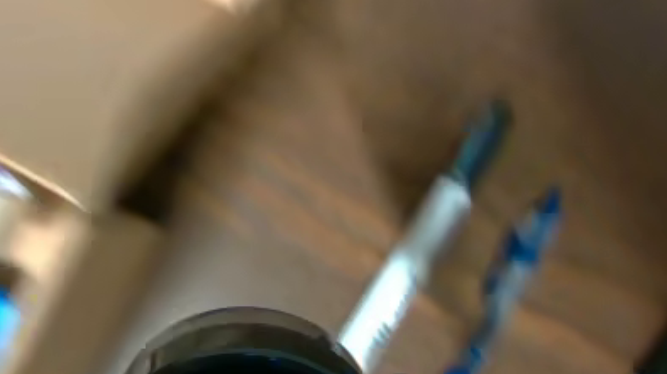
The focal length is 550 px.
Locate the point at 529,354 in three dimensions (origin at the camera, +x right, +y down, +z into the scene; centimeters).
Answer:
(8.4, 7.4, 25.2)

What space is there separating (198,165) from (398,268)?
100 mm

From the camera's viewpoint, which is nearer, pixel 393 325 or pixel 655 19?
pixel 393 325

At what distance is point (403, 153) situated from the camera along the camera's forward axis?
257 mm

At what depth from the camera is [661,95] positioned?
0.269 metres

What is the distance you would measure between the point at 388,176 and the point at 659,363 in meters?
0.138

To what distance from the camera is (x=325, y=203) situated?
25.1 centimetres

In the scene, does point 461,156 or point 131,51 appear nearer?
point 131,51

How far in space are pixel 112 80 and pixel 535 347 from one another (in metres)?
0.208

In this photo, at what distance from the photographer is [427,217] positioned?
0.809ft

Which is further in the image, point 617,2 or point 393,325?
point 617,2

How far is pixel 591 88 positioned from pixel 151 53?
193mm

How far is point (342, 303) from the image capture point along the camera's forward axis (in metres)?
0.247

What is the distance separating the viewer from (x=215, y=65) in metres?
0.248

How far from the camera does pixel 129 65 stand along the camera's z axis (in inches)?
7.61

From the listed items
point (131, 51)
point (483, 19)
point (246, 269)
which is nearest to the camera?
point (131, 51)

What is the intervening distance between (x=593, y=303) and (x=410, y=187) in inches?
3.70

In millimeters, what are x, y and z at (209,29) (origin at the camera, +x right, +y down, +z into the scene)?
(-54, -68, 236)

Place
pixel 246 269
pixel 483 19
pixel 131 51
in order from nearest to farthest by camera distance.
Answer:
1. pixel 131 51
2. pixel 246 269
3. pixel 483 19

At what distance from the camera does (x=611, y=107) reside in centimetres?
26.6

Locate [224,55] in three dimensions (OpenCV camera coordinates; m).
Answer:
(-0.051, -0.061, 0.251)

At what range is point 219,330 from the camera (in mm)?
89

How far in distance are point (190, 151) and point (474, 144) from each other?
12.8 cm
